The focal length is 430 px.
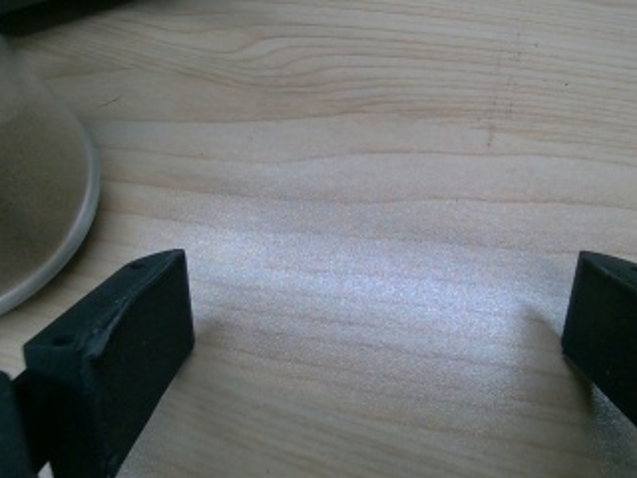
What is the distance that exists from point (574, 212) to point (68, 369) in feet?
0.497

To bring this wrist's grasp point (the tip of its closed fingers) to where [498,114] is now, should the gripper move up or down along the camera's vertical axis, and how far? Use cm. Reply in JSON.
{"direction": "up", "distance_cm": 5.5}

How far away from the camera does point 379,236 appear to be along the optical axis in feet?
0.491

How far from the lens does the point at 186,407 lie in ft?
0.435

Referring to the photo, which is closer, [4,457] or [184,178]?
[4,457]

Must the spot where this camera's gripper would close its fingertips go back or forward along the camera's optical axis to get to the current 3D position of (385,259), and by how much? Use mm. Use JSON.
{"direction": "forward", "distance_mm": 34}

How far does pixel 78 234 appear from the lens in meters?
0.152

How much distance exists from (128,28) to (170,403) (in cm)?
17.5

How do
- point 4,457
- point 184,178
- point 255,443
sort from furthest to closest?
point 184,178 > point 255,443 > point 4,457

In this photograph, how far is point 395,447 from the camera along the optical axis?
0.121 m

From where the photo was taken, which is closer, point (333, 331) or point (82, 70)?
point (333, 331)

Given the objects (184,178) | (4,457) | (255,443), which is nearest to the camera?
(4,457)

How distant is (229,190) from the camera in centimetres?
16.5

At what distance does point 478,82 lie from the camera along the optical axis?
0.174 metres

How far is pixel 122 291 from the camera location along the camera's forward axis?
0.078 meters

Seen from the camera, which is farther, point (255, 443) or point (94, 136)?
point (94, 136)

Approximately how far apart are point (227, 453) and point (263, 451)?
0.034ft

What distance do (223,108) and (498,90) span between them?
0.113 m

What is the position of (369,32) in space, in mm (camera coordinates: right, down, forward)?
(23, -93, 193)

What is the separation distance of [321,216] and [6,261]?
10.1 cm

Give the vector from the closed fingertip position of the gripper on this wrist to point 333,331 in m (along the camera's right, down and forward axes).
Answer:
(-0.009, 0.023, 0.026)

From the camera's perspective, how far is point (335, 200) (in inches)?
6.22

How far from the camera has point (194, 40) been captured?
20.2cm

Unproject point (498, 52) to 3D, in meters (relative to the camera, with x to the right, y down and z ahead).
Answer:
(0.077, -0.079, 0.180)

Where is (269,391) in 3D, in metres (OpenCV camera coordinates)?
(-0.015, 0.046, 0.132)

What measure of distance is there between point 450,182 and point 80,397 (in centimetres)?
13.1

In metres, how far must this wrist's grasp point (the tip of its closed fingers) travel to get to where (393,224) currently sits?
0.043
